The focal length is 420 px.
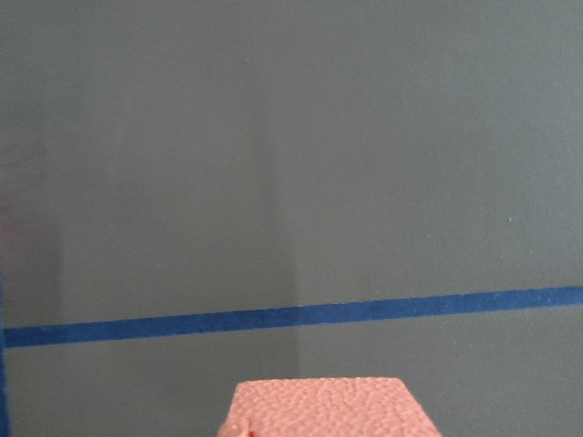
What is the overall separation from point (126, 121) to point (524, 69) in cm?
24.0

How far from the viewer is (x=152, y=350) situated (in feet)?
0.790

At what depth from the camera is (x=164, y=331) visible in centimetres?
24.2

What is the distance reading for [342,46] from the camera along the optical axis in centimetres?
25.3

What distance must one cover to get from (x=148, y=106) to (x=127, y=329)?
0.430 ft

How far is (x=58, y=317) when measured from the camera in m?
0.242

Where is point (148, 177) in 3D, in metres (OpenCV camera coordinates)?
(-0.084, -0.025, 0.249)

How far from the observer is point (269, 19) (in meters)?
0.253

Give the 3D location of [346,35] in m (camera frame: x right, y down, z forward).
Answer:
(0.033, -0.110, 0.253)

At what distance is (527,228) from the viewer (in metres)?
0.247

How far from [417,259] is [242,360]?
0.116 m

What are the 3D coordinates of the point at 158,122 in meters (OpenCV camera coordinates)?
(-0.079, -0.058, 0.251)

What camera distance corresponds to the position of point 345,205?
9.74 inches

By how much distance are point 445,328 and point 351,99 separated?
144 mm

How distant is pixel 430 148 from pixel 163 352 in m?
0.195

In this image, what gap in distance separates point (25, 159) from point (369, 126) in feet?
0.668

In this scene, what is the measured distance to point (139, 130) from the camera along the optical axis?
251mm

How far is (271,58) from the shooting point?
252mm
